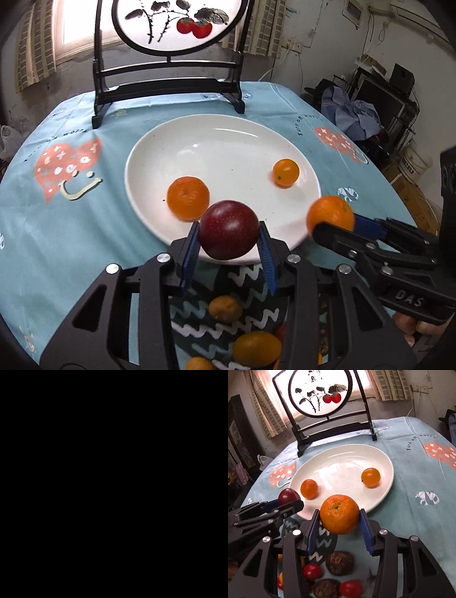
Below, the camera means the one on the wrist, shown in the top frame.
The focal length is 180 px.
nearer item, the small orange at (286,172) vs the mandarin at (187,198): The mandarin.
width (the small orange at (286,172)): 3.8 cm.
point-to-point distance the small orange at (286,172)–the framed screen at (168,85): 33.6 cm.
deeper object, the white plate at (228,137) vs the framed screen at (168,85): The framed screen.
